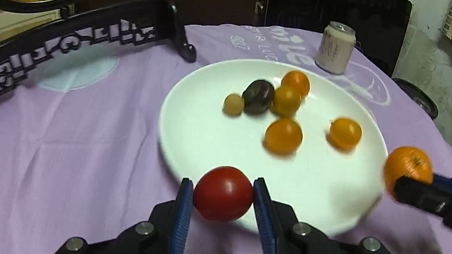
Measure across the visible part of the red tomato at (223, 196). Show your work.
Real span ≈ 2.9 cm
Endpoints: (223, 166), (223, 221)
Span in the image = 221 − 166 = 55 px
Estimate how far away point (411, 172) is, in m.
0.121
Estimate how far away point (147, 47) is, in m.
0.405
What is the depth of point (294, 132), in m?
0.229
